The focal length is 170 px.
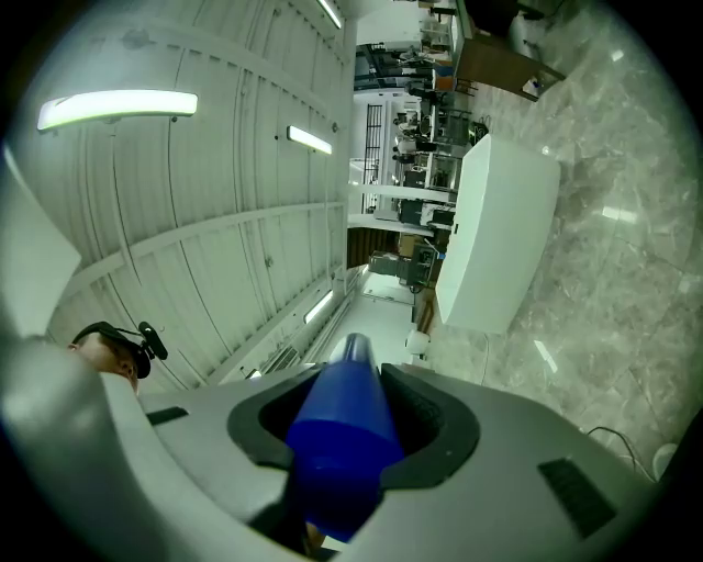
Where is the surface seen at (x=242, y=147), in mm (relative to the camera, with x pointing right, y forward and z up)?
(-1278, 1362, 1542)

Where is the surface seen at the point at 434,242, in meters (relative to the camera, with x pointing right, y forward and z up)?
(1.888, 3.643, 0.962)

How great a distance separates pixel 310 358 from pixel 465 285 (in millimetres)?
3445

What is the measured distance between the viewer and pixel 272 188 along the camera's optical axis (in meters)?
2.016

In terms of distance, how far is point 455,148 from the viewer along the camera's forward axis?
2.615 m

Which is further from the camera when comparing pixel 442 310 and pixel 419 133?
pixel 419 133

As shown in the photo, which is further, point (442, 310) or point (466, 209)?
point (442, 310)

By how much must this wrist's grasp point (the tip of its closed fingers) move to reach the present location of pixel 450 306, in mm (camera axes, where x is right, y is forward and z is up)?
(772, 1097, -138)

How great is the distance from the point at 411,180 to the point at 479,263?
3.180 m

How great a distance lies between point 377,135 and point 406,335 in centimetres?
773.0

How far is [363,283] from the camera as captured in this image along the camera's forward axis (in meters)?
6.055

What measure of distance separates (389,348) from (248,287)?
138.99 inches

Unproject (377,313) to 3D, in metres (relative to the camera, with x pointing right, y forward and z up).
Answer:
(0.736, 5.258, -0.989)

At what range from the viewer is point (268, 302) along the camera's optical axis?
245.4 centimetres

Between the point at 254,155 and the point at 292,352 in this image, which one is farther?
the point at 292,352

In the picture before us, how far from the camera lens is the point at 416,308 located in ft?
16.652

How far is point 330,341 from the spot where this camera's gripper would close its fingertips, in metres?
4.441

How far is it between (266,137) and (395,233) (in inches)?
156.40

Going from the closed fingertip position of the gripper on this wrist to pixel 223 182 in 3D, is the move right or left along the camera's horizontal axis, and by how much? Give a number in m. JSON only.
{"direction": "left", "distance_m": 1.383}

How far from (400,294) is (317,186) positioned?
4184mm

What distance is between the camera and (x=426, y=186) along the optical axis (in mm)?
3048

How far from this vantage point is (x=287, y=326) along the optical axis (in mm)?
3020

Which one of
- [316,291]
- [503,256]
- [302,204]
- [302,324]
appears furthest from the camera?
[316,291]

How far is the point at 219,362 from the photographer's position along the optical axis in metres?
1.669

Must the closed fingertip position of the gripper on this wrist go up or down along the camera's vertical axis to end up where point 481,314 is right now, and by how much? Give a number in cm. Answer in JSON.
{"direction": "down", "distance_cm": 20.0}

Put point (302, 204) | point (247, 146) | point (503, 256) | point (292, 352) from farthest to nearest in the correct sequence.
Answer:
point (292, 352), point (302, 204), point (247, 146), point (503, 256)

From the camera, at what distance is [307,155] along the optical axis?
243.2 cm
